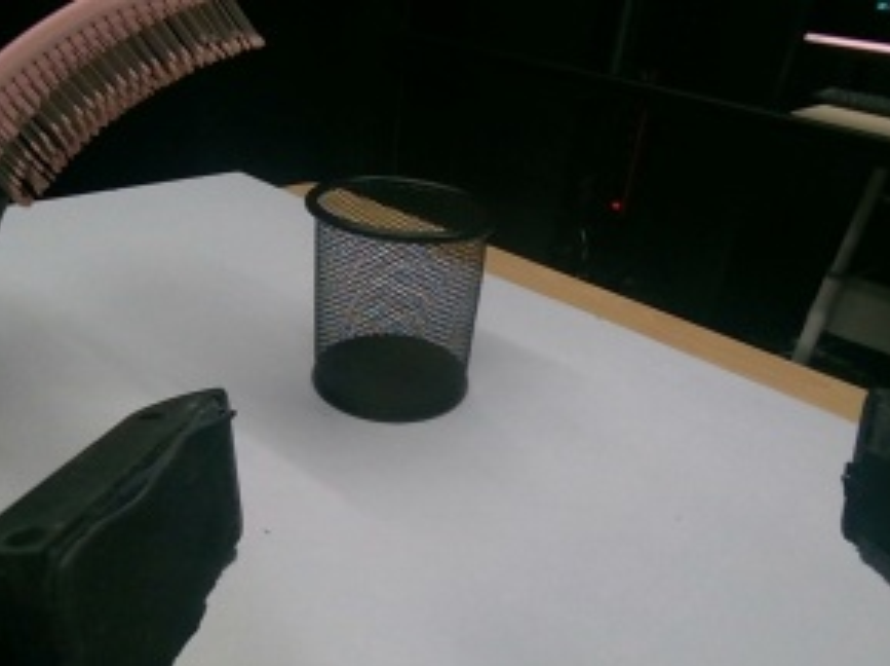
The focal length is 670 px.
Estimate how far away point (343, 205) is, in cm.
32.8
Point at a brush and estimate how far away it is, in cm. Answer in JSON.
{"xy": [97, 78], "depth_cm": 24.7}
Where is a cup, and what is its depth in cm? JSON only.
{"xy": [395, 303], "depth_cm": 30.2}
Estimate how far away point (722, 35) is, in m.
1.619
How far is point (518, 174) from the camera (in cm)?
168.4
